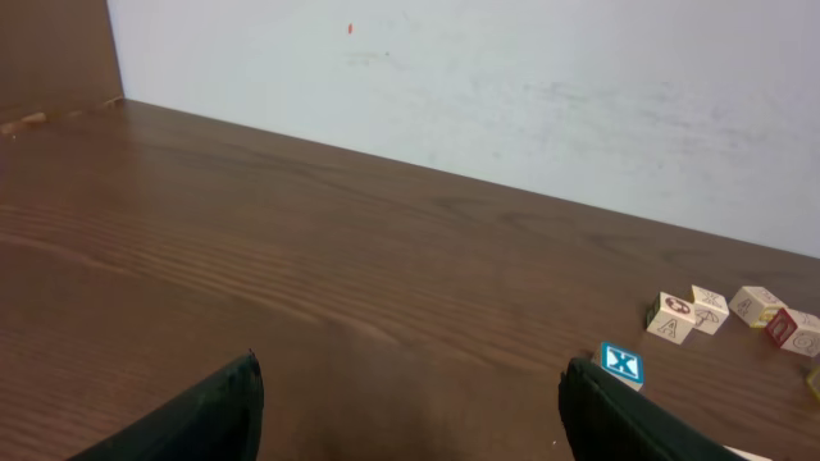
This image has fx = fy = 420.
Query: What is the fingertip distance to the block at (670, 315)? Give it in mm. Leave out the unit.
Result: 358
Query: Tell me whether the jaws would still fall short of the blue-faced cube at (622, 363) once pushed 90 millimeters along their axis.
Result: yes
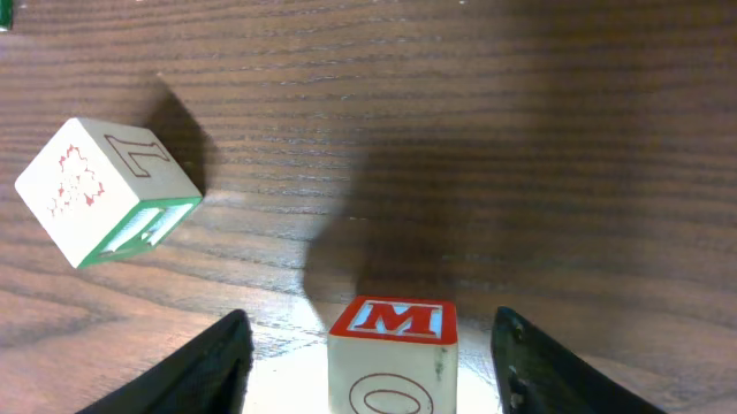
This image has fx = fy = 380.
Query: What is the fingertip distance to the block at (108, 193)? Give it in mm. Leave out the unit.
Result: 77
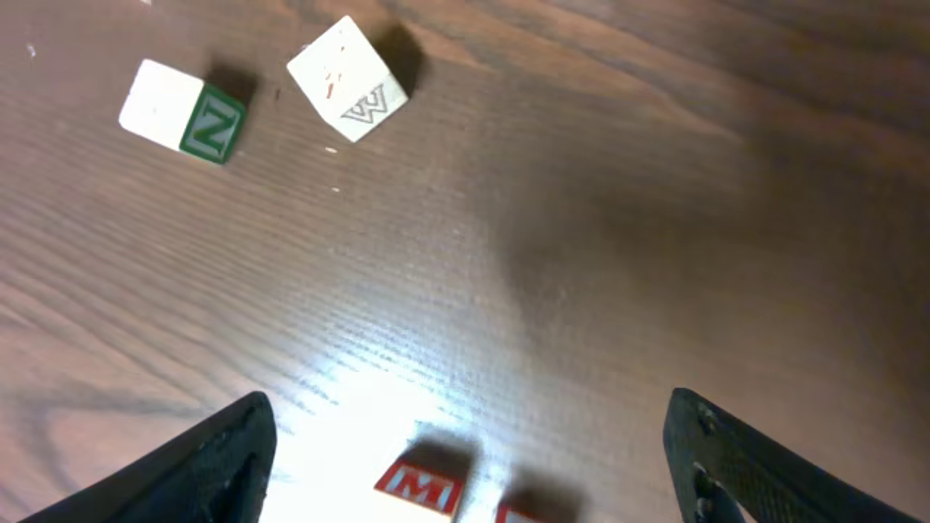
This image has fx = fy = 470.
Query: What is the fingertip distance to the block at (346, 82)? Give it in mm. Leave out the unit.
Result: 137
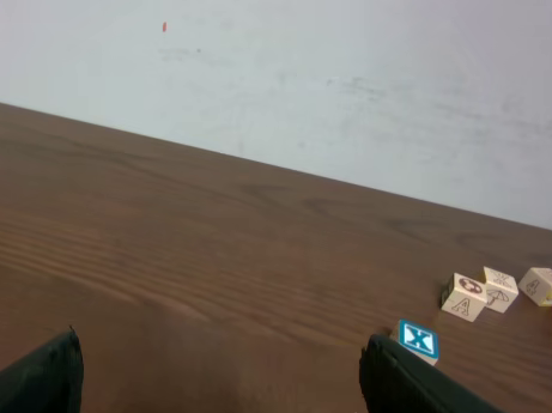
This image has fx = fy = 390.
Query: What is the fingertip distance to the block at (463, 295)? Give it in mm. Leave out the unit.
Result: 360
